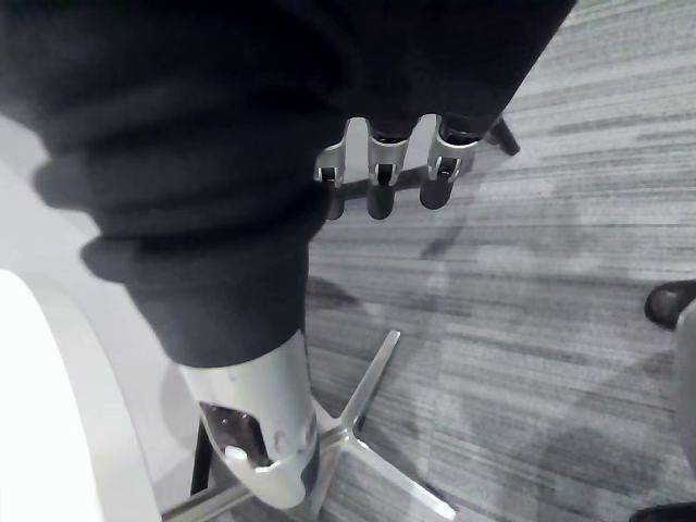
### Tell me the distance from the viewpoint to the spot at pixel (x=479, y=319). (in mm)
588mm

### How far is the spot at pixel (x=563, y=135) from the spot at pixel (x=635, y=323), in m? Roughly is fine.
0.31m

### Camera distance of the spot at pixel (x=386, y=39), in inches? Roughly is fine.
2in

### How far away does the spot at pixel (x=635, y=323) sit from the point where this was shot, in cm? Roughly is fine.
47cm

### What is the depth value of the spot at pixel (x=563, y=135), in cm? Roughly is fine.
54cm

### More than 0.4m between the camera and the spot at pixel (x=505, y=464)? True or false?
True

